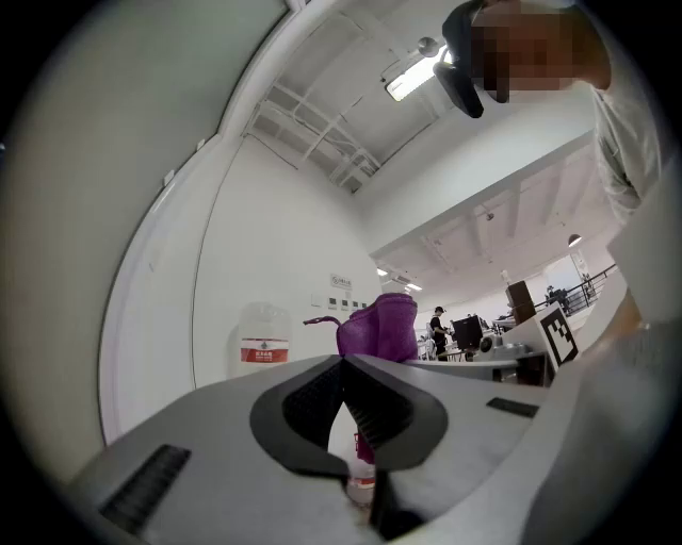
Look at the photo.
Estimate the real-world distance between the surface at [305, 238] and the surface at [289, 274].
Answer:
Approximately 0.40 m
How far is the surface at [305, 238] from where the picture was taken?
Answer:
Approximately 1.37 m
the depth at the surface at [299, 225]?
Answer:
Approximately 1.39 m
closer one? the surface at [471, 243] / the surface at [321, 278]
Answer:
The surface at [321, 278]
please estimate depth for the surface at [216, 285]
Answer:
Approximately 0.75 m
